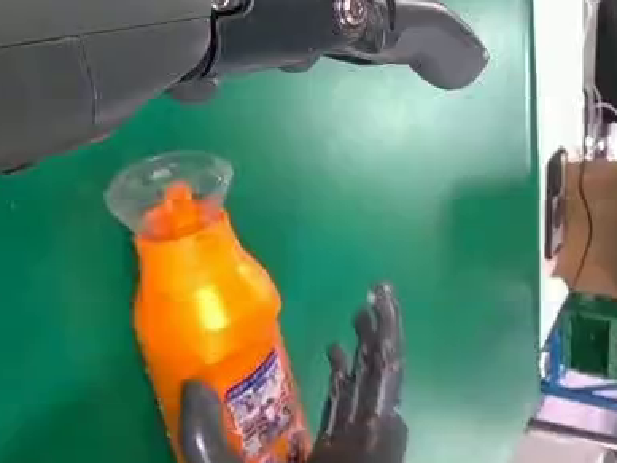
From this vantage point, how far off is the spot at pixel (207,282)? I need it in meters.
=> 0.318 meters from the camera.
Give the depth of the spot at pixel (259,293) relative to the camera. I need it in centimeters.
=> Close to 33.4 centimeters.
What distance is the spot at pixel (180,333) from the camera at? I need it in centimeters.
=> It's 31.8 centimeters away.
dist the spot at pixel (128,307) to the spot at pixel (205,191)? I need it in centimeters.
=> It comes to 9.3 centimeters.
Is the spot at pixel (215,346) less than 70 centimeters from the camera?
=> yes
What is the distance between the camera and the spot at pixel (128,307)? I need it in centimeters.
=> Roughly 36.5 centimeters.
